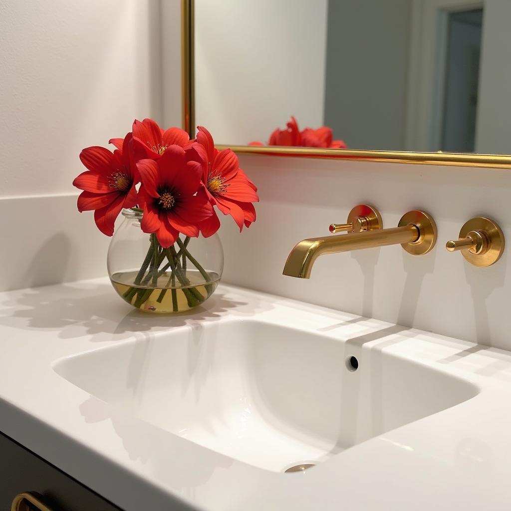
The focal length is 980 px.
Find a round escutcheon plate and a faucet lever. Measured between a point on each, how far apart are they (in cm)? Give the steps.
Round escutcheon plate: pixel (423, 230), depth ≈ 124.4 cm
Faucet lever: pixel (479, 242), depth ≈ 117.7 cm
Gap in the image plane ≈ 5.8 cm
Depth gap = 124.4 − 117.7 = 6.7 cm
Total distance = √(gap in the image plane² + depth gap²) = √(5.8² + 6.7²) = 8.9 cm
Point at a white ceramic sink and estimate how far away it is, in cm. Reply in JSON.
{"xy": [263, 389], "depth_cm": 132.0}
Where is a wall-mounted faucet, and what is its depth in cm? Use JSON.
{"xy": [403, 235], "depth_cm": 122.2}
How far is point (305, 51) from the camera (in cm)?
138.3
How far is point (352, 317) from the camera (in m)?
1.334
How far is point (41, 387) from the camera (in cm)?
106.3
